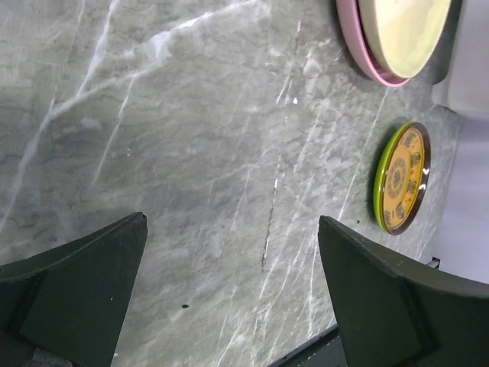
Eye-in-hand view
Operator: From which side should air be blown at the cream plate near (403, 30) to move it toward the photo's middle, right or left?
Robot: right
Operator: If I pad the canvas so the small yellow-patterned plate near (403, 171) ends up centred, which side needs no padding, right or left?
Robot: left
